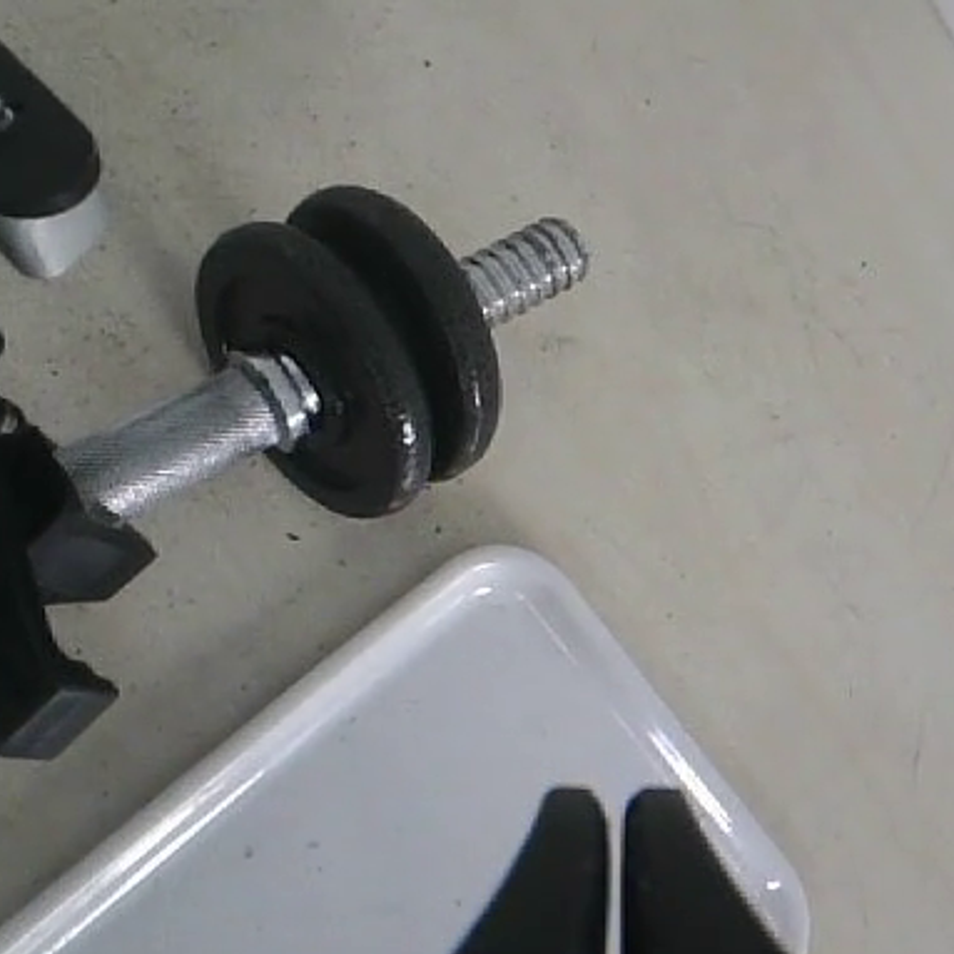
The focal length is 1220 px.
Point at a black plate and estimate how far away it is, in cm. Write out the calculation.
Location: (437, 300)
Opposite edges: (347, 187), (487, 445)
Span in pixels = √((487 − 347)² + (445 − 187)²) = 294 px
Real span ≈ 7.2 cm
Depth = focal length × real span / span in pixels = 1220 × 7.2 / 294 = 29.9 cm
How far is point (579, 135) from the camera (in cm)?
46.3
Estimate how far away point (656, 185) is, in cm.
47.4
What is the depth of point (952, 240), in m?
0.532
